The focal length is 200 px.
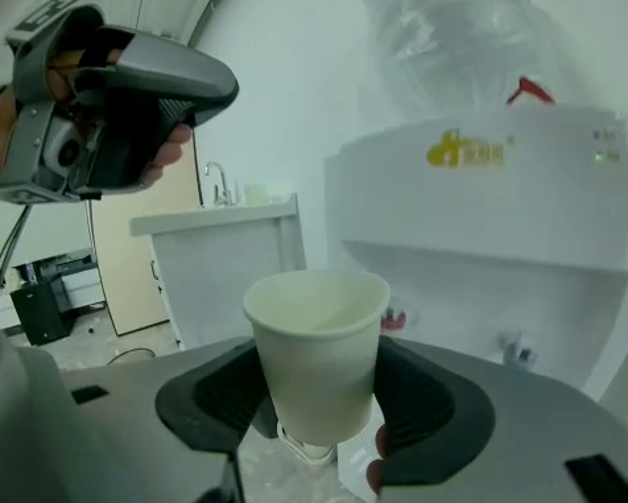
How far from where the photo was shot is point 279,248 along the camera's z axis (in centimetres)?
71.6

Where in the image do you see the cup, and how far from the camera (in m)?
[317,343], 0.063 m

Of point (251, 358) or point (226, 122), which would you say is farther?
point (226, 122)

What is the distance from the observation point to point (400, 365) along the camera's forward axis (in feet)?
0.235

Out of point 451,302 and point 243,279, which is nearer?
point 451,302

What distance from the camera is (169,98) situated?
3.34 inches

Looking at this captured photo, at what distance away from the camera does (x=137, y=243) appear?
4.507 feet

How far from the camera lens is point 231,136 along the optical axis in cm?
93.2

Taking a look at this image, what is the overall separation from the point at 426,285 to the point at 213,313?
596 mm

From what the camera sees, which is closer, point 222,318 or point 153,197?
point 222,318

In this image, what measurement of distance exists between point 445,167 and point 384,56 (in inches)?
8.00

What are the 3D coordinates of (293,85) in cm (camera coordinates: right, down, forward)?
(-7.4, -56.8, 55.3)

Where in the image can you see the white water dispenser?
(487, 211)

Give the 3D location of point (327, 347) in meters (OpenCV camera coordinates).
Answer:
(0.005, 0.032, 0.064)

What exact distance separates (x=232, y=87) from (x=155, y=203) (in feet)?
5.542

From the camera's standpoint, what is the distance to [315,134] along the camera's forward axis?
544mm

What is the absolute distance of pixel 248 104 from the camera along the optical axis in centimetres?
76.5

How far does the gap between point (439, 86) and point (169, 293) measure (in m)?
0.662

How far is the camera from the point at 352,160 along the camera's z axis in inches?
7.10
